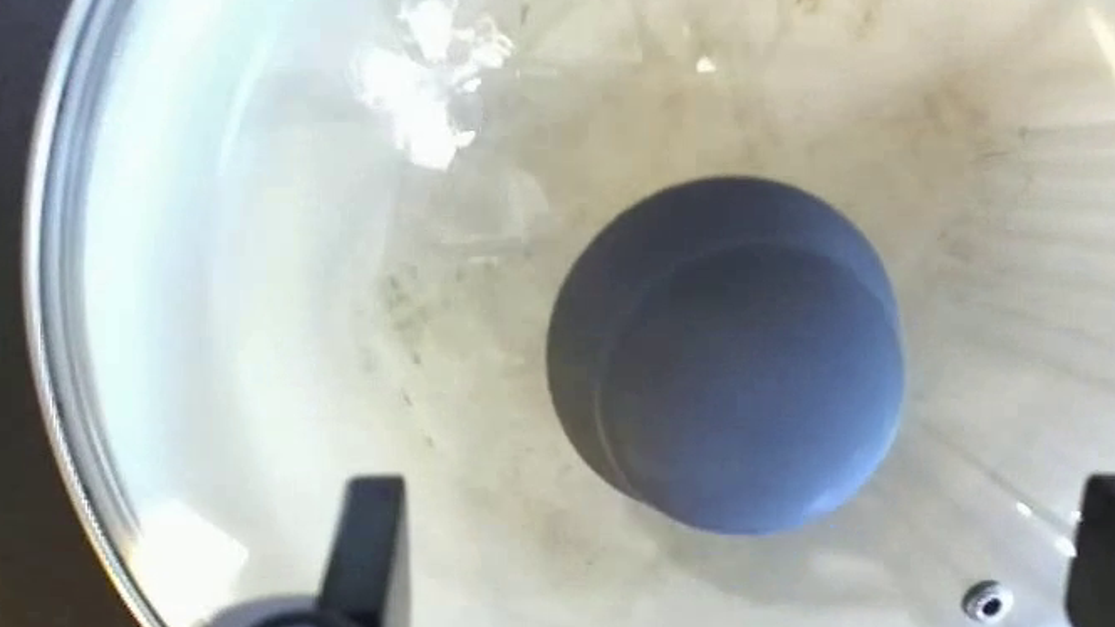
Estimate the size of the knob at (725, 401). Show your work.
Real size ≈ 6.2 cm
Endpoints: (725, 176), (725, 533)
Size in the image = 533 - 176 = 357 px
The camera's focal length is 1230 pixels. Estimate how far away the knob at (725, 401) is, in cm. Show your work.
Depth = focal length · real size / size in the image = 1230 · 6.2 / 357 = 21.4 cm
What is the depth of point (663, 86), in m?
0.301
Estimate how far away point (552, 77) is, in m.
0.300
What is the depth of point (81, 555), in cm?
34.4
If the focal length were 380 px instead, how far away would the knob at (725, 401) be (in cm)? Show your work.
Depth = focal length · real size / size in the image = 380 · 6.2 / 357 = 6.6 cm
